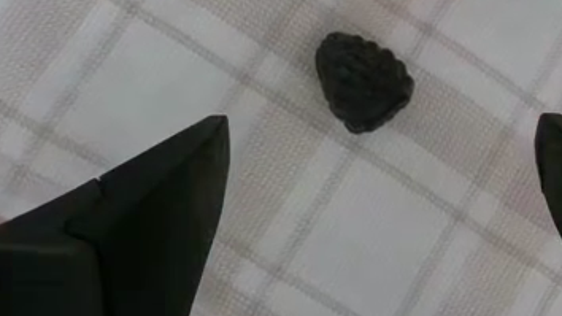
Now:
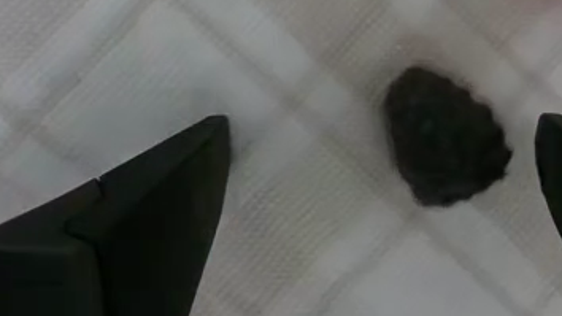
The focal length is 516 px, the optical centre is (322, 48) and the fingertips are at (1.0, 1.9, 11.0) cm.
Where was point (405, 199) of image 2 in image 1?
[343, 132]
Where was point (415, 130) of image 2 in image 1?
[336, 77]
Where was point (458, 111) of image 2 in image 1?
[367, 57]
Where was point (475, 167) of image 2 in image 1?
[383, 94]
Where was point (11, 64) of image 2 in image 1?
[27, 85]
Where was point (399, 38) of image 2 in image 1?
[320, 15]
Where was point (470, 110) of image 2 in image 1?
[377, 54]
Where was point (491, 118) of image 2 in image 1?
[393, 57]
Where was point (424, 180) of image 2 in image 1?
[351, 113]
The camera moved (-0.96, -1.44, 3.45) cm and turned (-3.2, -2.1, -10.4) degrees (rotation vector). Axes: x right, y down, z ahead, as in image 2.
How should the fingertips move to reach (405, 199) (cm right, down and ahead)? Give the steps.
In image 1: (343, 132)
Lens distortion: small
Without the rotation = (343, 132) rotated by (3.2, 2.1, 10.4) degrees = (349, 107)
Parallax in y = 107 − 199 = -92 px
Pixels from centre = 107 − 48 = 59 px
Depth = (focal length × move down − pixels from centre × move ahead) / parallax = (516 × (-1.44) − 59 × 3.45) / (-92) = (-743.04 − 203.55) / (-92) = -946.59 / (-92) = 10.3 cm
Right of the camera = (x − centre x) × depth / focal length = (405 − 322) × 10.3 / 516 = 1.7 cm
Down from the camera = (y − centre y) × depth / focal length = (199 − 48) × 10.3 / 516 = 3.0 cm
Offset = (right, down, depth) − fingertips = (1.7, 3.0, 10.3) − (1.0, 1.9, 11.0) = (0.7, 1.1, -0.7) cm
Between the fingers? yes
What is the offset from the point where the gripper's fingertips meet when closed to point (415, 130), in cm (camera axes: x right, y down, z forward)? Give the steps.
In image 1: (336, 77)
Lens distortion: small
Without the rotation = (336, 77) rotated by (3.2, 2.1, 10.4) degrees = (352, 52)
Parallax in y = 52 − 130 = -78 px
Pixels from centre = 52 − 48 = 4 px
Depth = (focal length × move down − pixels from centre × move ahead) / parallax = (516 × (-1.44) − 4 × 3.45) / (-78) = (-743.04 − 13.8) / (-78) = -756.84 / (-78) = 9.7 cm
Right of the camera = (x − centre x) × depth / focal length = (415 − 322) × 9.7 / 516 = 1.7 cm
Down from the camera = (y − centre y) × depth / focal length = (130 − 48) × 9.7 / 516 = 1.5 cm
Offset = (right, down, depth) − fingertips = (1.7, 1.5, 9.7) − (1.0, 1.9, 11.0) = (0.7, -0.4, -1.3) cm
Between the fingers? yes
